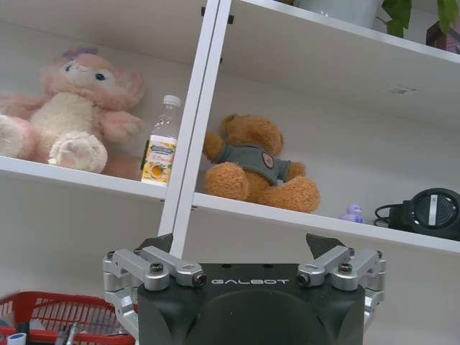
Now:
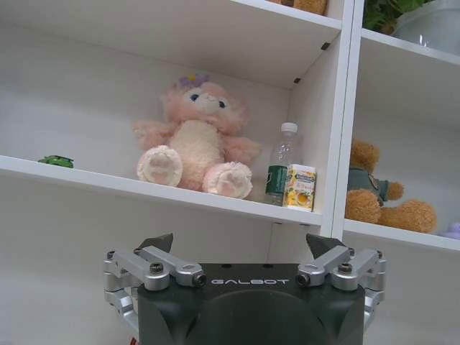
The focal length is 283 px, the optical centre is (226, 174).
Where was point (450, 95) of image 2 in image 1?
[355, 68]
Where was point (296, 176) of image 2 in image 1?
[152, 147]
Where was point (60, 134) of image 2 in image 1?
out of view
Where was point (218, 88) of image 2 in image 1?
[98, 60]
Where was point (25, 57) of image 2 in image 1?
out of view
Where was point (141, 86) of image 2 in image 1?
[33, 61]
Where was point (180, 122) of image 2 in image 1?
[52, 95]
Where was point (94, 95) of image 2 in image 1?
out of view
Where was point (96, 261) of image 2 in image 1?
out of view
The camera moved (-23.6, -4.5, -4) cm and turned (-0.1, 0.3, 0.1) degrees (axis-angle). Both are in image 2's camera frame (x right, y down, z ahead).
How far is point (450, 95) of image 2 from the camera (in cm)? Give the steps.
Match in image 1: (355, 68)
Lens distortion: small
Without the rotation = (355, 68) rotated by (0.1, -0.3, -0.1) degrees = (353, 67)
Shift in x = 353 - 450 = -97 px
Pixels from centre = 353 - 226 = 127 px
Depth = (focal length * move right - pixels from centre * move ahead) / shift = (283 * (-23.6) - 127 * (-4)) / (-97) = (-6678.8 - (-508)) / (-97) = -6170.8 / (-97) = 63.6 cm
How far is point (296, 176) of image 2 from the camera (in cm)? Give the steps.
Match in image 1: (152, 147)
Lens distortion: small
Without the rotation = (152, 147) rotated by (0.1, -0.3, -0.1) degrees = (150, 147)
Shift in x = 150 - 296 = -146 px
Pixels from centre = 150 - 226 = -76 px
Depth = (focal length * move right - pixels from centre * move ahead) / shift = (283 * (-23.6) - (-76) * (-4)) / (-146) = (-6678.8 - 304) / (-146) = -6982.8 / (-146) = 47.8 cm
